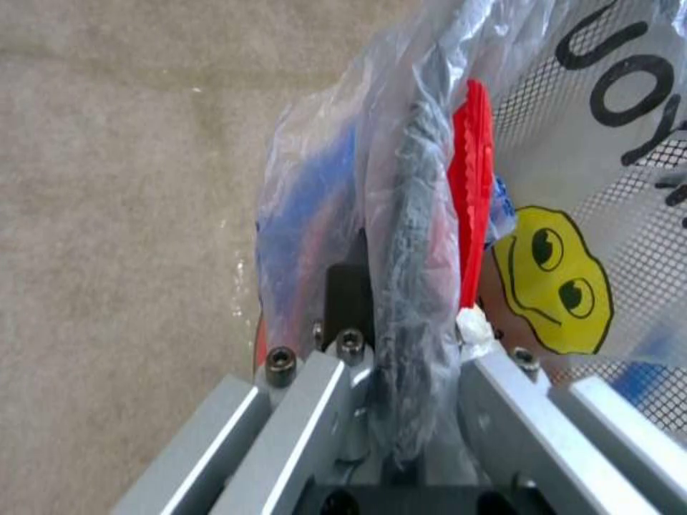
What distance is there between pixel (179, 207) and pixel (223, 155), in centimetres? 10.3 centimetres
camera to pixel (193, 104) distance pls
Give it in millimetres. 605 millimetres
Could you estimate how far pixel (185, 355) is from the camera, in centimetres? 45.4 centimetres
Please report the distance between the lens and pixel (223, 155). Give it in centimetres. 58.7 centimetres
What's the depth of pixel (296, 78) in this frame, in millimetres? 716 millimetres
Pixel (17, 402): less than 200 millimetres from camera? No
